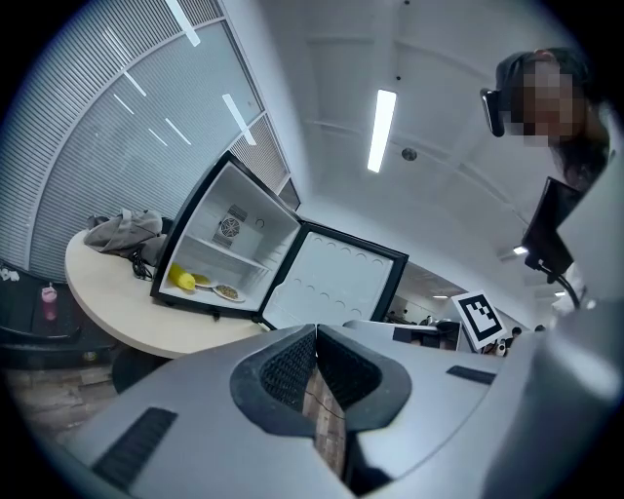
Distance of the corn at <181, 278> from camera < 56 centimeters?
Yes.
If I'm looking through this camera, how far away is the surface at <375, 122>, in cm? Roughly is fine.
131 centimeters from the camera.
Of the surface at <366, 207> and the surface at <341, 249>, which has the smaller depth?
Pretty sure it's the surface at <341, 249>.
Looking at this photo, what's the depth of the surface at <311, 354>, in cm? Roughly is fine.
Somewhere near 9 centimeters.
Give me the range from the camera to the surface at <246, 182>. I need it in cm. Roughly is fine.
42 centimeters or so.
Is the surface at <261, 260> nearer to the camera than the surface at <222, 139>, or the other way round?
It's the surface at <261, 260>.
